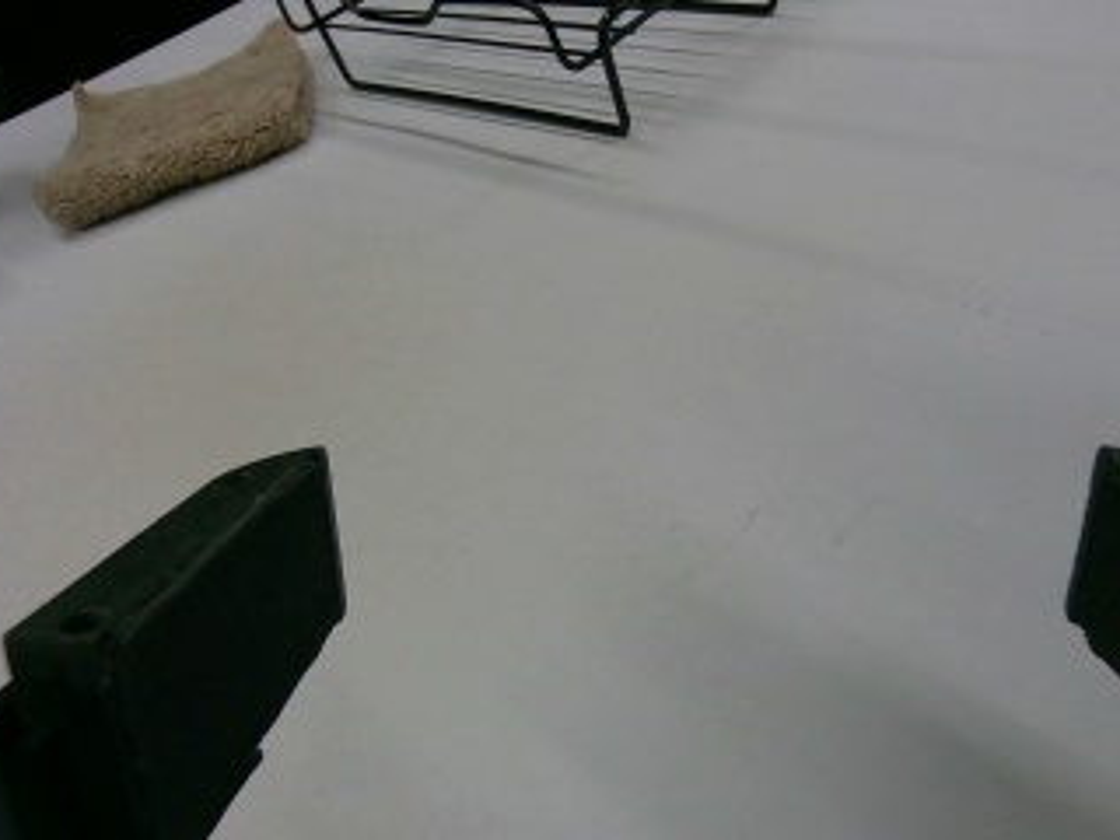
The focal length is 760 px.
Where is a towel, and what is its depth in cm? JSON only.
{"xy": [180, 120], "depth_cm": 37.7}
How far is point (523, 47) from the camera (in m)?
0.376
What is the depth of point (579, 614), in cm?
15.6
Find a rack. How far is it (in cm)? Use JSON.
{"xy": [488, 54], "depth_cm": 38.7}
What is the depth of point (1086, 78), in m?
0.245
